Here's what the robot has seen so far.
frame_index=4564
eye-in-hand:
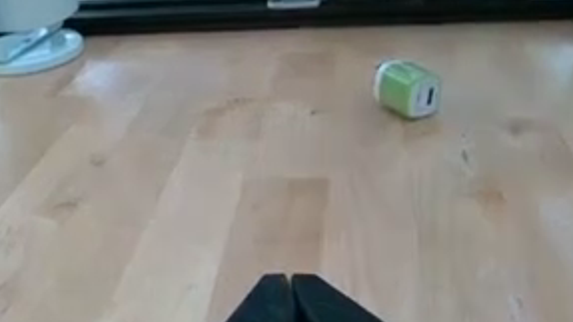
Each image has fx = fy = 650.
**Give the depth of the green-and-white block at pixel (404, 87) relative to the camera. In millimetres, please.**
431

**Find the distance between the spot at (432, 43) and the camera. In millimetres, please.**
567

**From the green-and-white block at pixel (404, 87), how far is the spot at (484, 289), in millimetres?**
176

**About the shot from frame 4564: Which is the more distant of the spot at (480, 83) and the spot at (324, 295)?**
spot at (480, 83)

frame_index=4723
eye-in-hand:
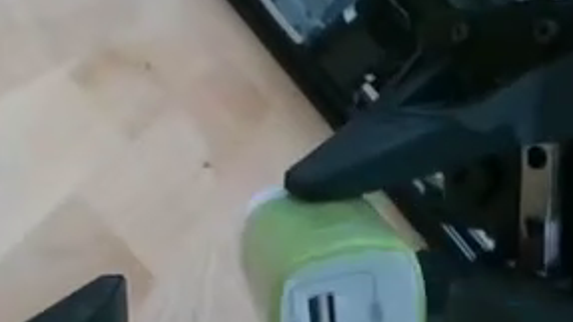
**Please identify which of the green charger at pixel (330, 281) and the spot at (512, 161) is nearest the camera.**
green charger at pixel (330, 281)

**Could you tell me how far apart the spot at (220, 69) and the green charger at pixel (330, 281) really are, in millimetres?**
314

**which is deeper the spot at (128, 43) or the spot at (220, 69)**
spot at (220, 69)

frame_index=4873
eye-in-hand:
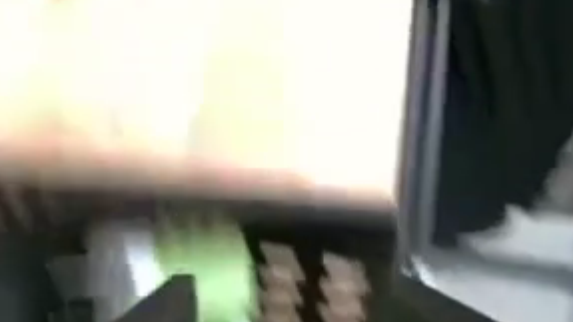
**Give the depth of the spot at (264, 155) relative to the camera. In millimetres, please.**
207

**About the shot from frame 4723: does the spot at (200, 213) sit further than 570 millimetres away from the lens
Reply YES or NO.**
NO

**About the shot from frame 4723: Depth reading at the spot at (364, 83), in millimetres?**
521

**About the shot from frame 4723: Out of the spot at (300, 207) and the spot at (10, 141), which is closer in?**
spot at (300, 207)

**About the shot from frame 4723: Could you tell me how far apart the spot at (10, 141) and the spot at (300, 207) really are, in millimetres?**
148

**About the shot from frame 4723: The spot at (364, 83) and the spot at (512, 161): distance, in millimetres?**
334

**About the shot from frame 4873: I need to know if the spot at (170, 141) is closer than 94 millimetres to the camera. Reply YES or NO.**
NO

